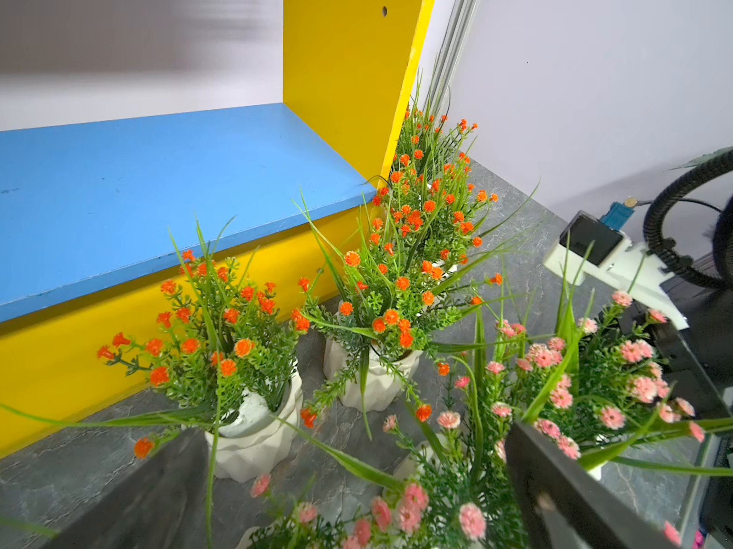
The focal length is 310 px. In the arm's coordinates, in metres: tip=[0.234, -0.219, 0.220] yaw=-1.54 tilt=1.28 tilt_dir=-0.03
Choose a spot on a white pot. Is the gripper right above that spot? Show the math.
White pot: pixel (382, 385)
Going straight down, the gripper lands at: (325, 497)
Gap right in the picture ~ 0.056 m
Gap up in the picture ~ 0.096 m
Picture right, in the arm's axes = (cos(yaw), sin(yaw)) = (cos(-1.54), sin(-1.54)) = (0.031, -1.000)
Picture up, in the arm's axes = (-sin(yaw), cos(yaw)) = (1.000, 0.031)
Move = gap right * picture right + gap up * picture up = 0.056 * (0.031, -1.000) + 0.096 * (1.000, 0.031) = (0.098, -0.053) m
Goal = tip + move = (0.234, -0.219) + (0.098, -0.053) = (0.332, -0.272) m
Length of the move = sqrt(0.098**2 + (-0.053)**2) = 0.111 m
Lined up (within 0.02 m)? 0.111 >= 0.02, so no
